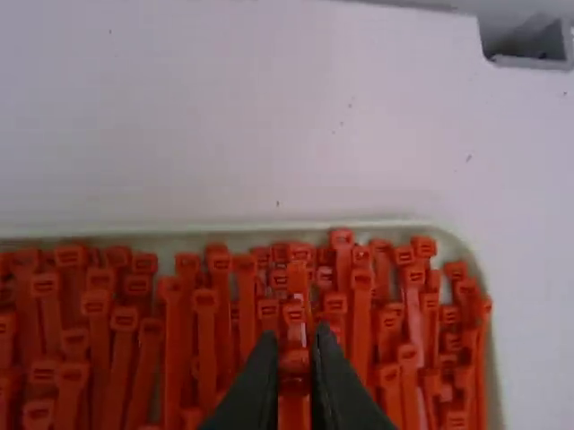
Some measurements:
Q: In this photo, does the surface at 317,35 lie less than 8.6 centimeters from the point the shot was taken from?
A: No
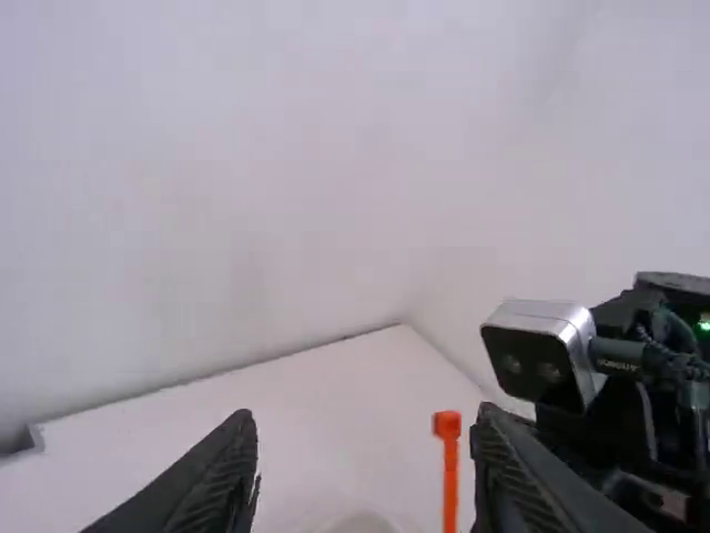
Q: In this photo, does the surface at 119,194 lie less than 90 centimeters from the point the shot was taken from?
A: Yes
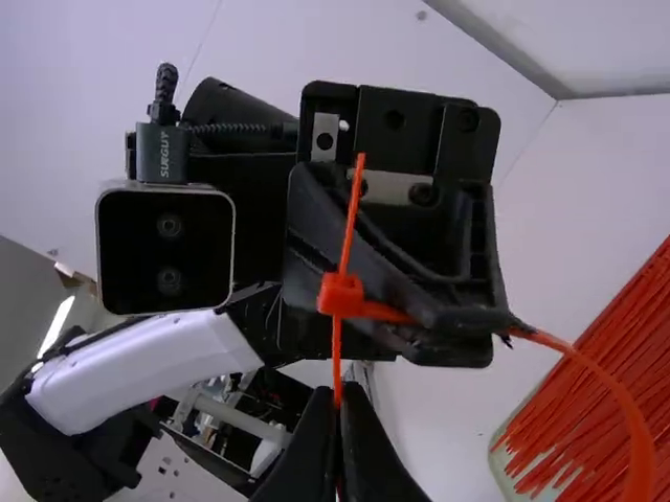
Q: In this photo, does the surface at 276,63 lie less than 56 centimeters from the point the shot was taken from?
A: No
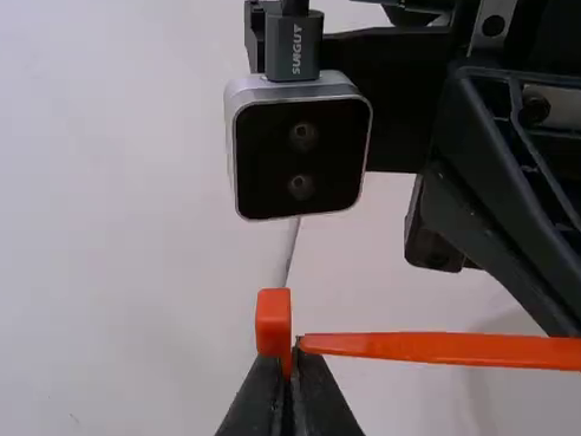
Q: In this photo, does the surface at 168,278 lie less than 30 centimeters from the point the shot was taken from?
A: No
